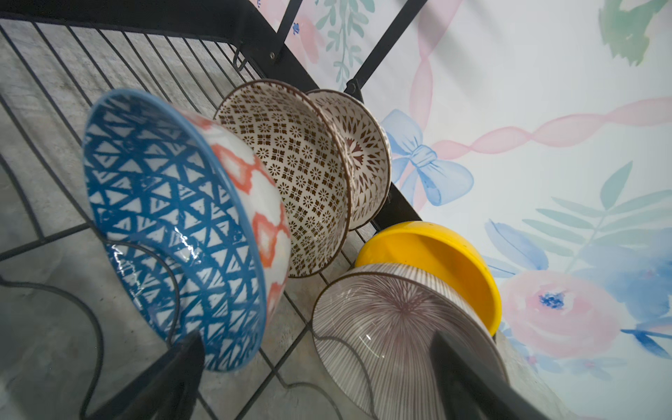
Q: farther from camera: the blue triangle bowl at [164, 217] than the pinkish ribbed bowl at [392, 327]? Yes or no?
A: No
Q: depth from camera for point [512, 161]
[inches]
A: Looks like 11 in.
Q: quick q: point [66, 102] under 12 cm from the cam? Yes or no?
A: No
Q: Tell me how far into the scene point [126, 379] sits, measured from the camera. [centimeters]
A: Looks like 12 cm.
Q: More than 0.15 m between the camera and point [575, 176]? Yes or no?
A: Yes
